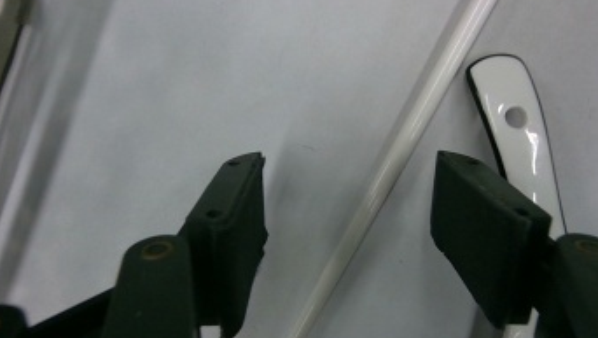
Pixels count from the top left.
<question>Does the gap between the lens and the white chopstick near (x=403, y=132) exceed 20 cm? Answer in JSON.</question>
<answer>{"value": false}</answer>
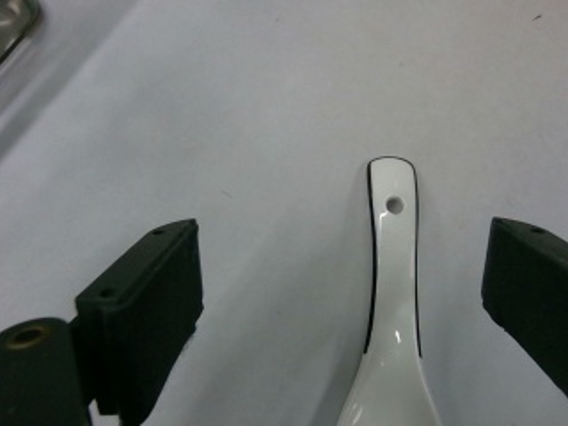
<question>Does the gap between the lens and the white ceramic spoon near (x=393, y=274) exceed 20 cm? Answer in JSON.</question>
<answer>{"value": false}</answer>
